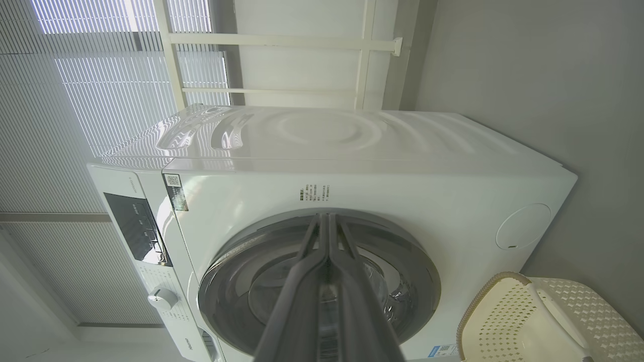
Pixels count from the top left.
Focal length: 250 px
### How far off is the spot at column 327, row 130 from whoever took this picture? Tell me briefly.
Measured from the camera, the spot at column 327, row 130 is 584 mm away.

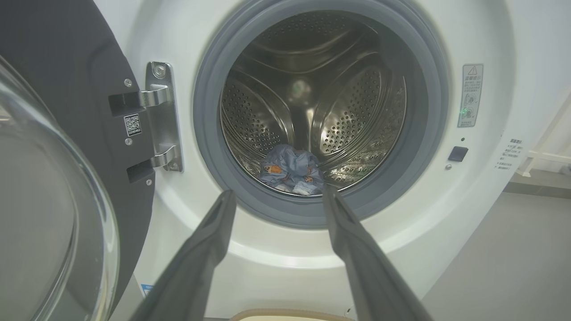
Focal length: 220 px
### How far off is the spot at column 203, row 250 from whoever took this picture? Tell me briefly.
Measured from the camera, the spot at column 203, row 250 is 74 mm away.

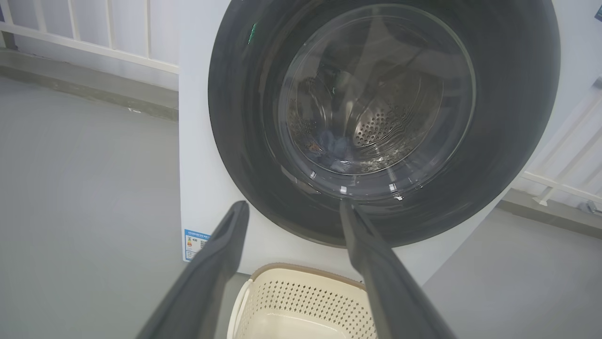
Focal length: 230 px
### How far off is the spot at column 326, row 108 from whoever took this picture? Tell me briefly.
Measured from the camera, the spot at column 326, row 108 is 371 mm away.

